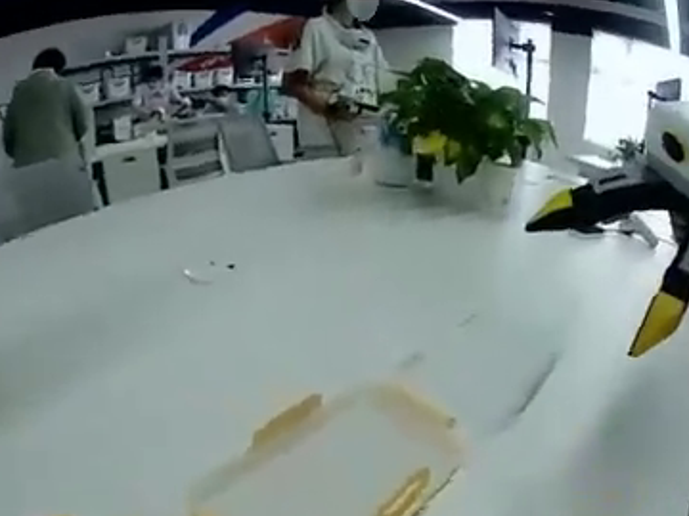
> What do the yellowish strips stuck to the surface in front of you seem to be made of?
Tape or tape residue
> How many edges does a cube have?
A cube has twelve edges.
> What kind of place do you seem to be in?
An office or lab-like workspace
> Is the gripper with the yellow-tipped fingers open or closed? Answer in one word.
Open
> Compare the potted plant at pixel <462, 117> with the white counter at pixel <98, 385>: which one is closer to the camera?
The white counter
